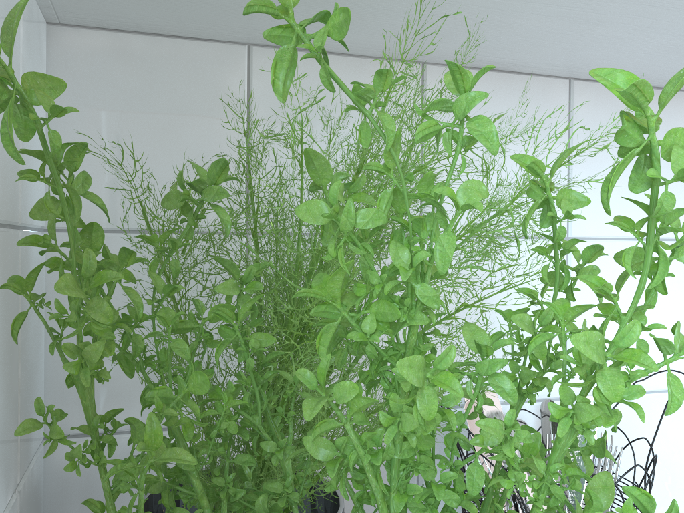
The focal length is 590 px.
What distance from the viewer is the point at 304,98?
59 cm

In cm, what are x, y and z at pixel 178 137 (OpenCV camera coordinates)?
(-14, -11, 56)

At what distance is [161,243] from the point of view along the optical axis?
8.0 inches

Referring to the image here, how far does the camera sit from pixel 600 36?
0.55m

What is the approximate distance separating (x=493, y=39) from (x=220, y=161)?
0.43 metres

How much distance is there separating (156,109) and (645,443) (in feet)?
2.23

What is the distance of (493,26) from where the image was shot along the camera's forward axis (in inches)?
20.7

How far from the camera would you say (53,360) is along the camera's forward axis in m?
0.53

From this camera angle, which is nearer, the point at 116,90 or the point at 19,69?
the point at 19,69

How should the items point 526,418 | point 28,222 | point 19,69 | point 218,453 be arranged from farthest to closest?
point 526,418 > point 28,222 > point 19,69 > point 218,453

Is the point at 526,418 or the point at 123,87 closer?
the point at 123,87

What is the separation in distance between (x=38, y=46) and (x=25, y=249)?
172mm

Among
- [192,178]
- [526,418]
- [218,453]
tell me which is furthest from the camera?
[526,418]

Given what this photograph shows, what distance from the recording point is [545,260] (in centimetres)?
68

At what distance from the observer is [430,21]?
52 cm

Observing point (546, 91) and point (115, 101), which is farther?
point (546, 91)

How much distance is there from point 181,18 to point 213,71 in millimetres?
64

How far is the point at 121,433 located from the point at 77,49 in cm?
35

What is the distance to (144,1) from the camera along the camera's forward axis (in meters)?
0.48

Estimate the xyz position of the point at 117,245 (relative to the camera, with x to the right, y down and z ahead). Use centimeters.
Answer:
(-19, 0, 55)

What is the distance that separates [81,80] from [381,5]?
10.9 inches

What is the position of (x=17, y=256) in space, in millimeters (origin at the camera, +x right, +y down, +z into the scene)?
(-215, 5, 414)

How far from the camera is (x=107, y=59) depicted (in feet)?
1.78
